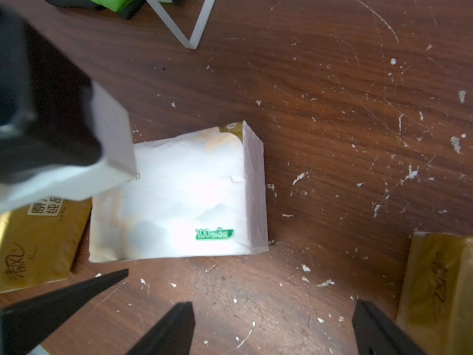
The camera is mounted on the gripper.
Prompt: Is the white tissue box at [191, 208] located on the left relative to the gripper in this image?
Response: Yep.

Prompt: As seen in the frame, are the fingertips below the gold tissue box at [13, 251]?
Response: Yep.

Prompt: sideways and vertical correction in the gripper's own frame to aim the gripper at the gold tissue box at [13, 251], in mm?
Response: Go 226 millimetres left and 41 millimetres down.

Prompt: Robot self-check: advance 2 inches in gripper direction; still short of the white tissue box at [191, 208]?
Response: Yep.

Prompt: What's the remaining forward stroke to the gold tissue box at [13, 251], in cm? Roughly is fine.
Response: 8 centimetres more.

